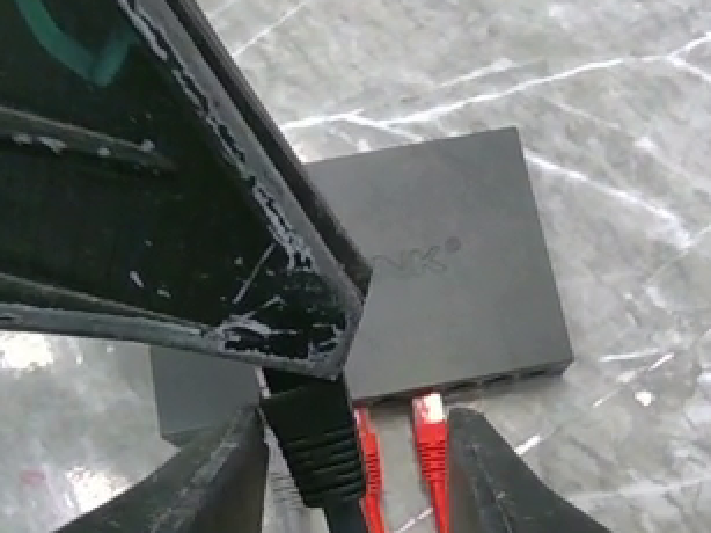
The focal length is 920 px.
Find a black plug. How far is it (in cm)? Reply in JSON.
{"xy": [311, 439], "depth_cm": 14.1}
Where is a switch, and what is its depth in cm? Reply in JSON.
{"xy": [424, 251], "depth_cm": 35.6}
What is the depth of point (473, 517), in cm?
10.4
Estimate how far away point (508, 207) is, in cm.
36.1
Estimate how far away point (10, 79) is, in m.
0.109
